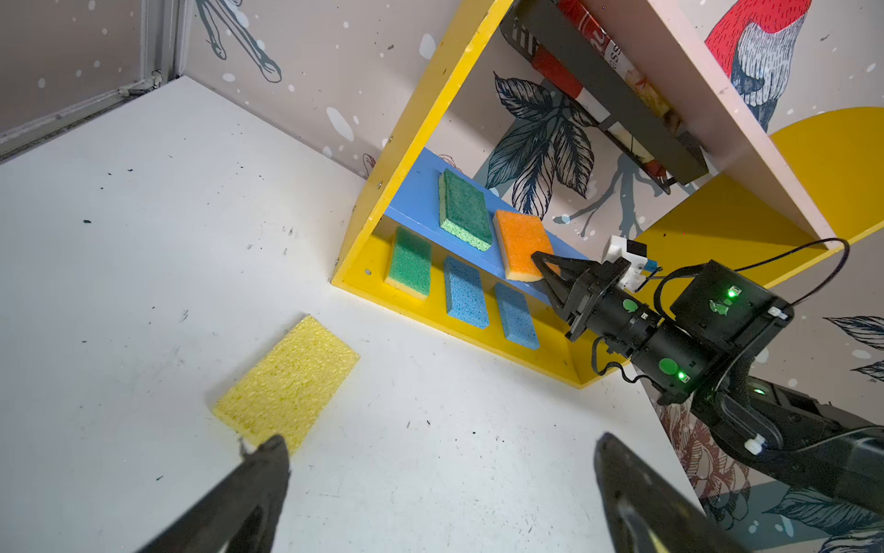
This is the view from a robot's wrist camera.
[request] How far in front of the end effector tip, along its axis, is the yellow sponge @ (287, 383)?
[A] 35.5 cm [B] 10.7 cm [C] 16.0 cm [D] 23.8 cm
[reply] C
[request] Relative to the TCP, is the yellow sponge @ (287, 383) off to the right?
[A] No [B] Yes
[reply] A
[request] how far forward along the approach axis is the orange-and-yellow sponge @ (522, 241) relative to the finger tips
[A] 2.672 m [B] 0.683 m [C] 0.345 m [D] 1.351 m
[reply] C
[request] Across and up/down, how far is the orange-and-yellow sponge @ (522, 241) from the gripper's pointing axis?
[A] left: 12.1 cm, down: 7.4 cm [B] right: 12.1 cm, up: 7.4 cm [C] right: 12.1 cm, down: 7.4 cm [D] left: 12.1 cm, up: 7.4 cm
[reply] C
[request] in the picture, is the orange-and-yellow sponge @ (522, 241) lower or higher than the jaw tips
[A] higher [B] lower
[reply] A
